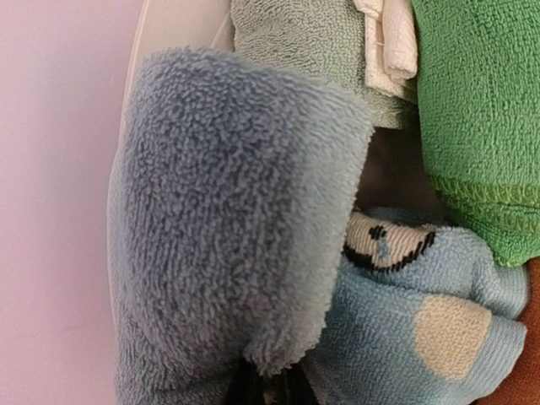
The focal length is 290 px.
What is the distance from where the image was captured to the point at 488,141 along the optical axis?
5.6cm

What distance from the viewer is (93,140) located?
16.4 cm

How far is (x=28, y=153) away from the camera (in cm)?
13.5

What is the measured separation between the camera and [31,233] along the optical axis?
0.497ft

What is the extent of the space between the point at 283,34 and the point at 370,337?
0.386 feet

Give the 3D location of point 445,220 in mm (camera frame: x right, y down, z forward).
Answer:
(63, 6, 86)

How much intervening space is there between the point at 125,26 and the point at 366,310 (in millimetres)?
198

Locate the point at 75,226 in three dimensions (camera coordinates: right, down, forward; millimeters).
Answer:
(-133, 16, 175)

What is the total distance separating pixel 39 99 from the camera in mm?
128

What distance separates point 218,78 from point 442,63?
63 millimetres

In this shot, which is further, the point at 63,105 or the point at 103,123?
the point at 103,123

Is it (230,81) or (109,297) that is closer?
(230,81)

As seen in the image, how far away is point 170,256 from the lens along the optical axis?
2.82 inches

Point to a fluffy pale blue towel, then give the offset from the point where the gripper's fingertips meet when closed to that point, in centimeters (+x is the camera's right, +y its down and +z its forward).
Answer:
(228,211), offset (-1.1, -5.2, -2.3)

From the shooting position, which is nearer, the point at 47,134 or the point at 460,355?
the point at 460,355

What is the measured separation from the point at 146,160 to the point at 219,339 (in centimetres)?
5.1

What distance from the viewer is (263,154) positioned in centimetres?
6.7

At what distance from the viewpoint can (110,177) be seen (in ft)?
0.56
